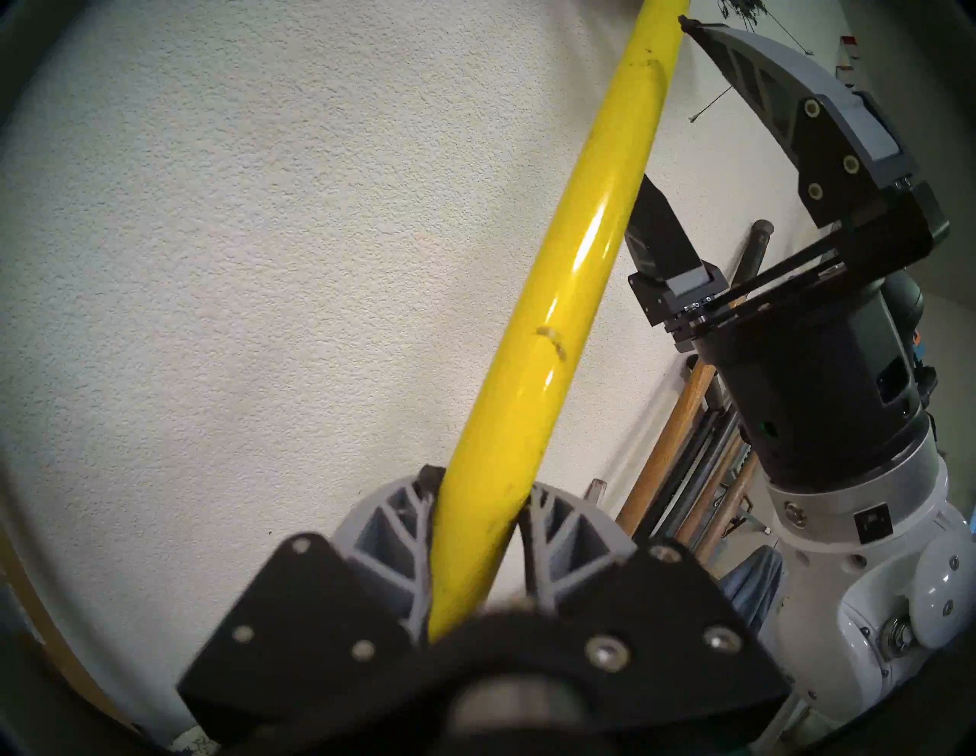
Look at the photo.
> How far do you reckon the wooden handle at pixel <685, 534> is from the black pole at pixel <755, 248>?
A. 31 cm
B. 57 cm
B. 57 cm
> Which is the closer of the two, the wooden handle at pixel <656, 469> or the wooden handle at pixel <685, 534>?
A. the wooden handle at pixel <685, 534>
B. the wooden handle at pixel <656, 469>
B. the wooden handle at pixel <656, 469>
